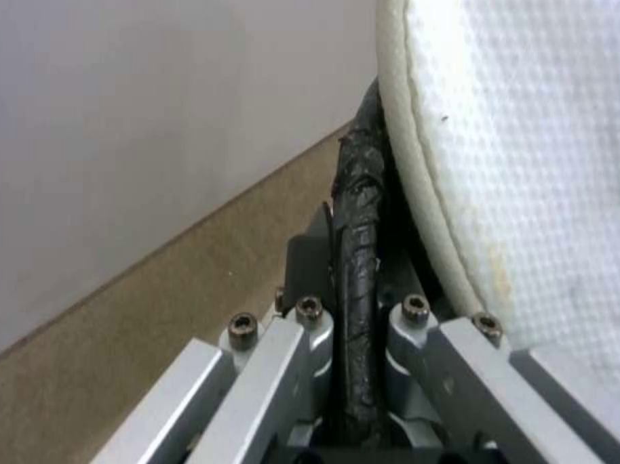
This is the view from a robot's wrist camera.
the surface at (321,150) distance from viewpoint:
76.2 cm.
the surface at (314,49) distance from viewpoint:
56.8 cm.
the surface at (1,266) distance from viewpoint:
37.3 cm.
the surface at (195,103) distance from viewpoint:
44.2 cm.
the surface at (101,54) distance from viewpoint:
32.3 cm.
